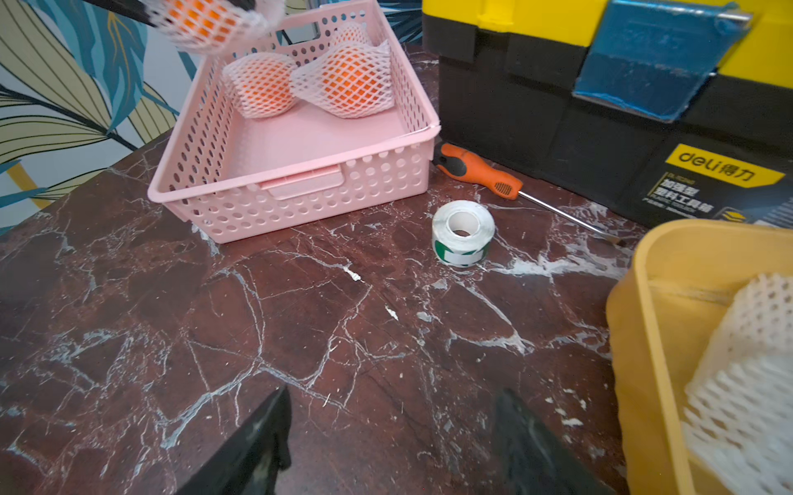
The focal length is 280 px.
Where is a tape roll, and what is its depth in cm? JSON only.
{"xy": [466, 217], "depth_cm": 25.6}
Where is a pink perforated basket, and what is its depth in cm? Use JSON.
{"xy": [249, 177], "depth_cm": 23.1}
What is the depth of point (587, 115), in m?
0.223
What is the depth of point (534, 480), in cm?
7.2
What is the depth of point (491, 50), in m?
0.235
